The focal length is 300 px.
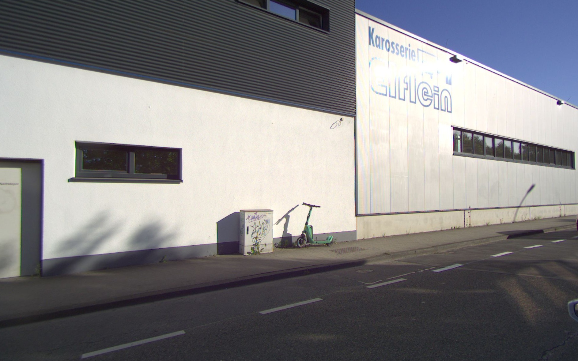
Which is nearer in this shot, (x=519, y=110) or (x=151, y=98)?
(x=151, y=98)

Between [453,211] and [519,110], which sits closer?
[453,211]

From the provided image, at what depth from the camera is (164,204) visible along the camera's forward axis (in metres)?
6.71

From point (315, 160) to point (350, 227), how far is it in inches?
96.3

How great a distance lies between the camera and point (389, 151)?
10.8 m

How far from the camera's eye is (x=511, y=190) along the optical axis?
1583 cm

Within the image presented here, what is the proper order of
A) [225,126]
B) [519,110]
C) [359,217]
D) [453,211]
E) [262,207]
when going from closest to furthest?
[225,126] < [262,207] < [359,217] < [453,211] < [519,110]

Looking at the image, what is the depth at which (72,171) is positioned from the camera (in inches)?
236

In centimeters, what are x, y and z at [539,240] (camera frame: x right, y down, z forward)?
(776, 178, 931)

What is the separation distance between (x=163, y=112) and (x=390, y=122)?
7.69 meters

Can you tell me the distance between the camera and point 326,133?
9287mm

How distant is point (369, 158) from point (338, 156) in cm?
139

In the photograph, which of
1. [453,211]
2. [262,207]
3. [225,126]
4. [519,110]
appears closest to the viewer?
[225,126]

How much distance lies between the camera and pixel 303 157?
28.8ft

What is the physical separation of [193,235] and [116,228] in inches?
62.1

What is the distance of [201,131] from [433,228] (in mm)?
9740

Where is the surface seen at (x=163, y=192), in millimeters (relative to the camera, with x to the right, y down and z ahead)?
(-2802, 258, 6716)

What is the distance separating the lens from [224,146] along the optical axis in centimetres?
751

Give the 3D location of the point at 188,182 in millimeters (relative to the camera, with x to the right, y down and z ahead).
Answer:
(-2339, 51, 7032)

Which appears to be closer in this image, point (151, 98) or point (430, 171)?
point (151, 98)

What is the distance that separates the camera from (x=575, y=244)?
26.8 feet

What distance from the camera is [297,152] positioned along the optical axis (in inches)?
341

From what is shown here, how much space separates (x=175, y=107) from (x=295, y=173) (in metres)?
3.55
